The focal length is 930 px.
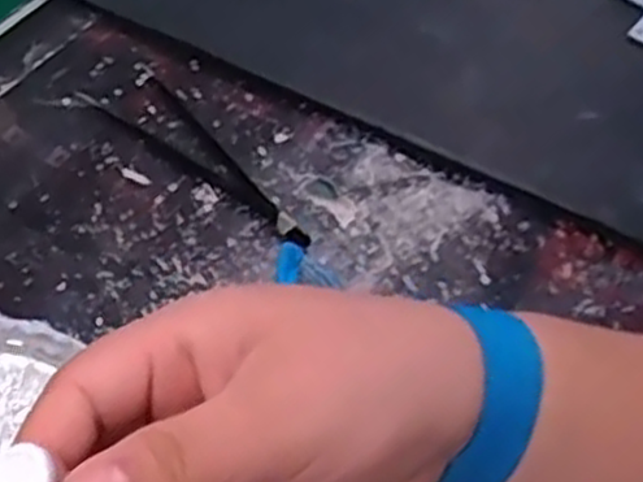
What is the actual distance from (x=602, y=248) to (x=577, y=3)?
0.648ft

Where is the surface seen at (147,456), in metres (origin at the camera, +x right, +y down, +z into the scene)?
(-0.038, 0.047, 0.203)

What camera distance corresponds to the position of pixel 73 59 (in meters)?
0.446

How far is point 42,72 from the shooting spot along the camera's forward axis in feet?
1.432

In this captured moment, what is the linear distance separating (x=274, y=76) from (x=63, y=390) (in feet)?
0.886

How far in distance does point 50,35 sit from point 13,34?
18 millimetres

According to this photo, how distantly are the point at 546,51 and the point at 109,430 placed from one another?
1.195 ft

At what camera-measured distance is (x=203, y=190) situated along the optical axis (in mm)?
403

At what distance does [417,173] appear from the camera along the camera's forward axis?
42.9 cm

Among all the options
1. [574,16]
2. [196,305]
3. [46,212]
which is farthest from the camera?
[574,16]

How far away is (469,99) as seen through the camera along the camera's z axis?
452 mm

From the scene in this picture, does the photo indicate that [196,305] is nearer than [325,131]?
Yes

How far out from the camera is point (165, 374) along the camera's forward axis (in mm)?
220

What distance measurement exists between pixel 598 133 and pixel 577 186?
1.63 inches

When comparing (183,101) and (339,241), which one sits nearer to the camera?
(339,241)

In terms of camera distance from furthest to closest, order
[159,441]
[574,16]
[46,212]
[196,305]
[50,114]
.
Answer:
[574,16], [50,114], [46,212], [196,305], [159,441]

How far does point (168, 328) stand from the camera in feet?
0.728

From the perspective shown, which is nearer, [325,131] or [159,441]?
[159,441]

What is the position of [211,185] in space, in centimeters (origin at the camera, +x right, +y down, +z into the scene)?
(-4.8, -2.5, 40.4)

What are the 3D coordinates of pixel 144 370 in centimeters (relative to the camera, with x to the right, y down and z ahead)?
(-4.2, 3.1, 21.7)

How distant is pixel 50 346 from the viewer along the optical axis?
1.089ft

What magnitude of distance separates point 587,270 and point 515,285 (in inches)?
1.37

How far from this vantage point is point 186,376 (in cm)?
22.2
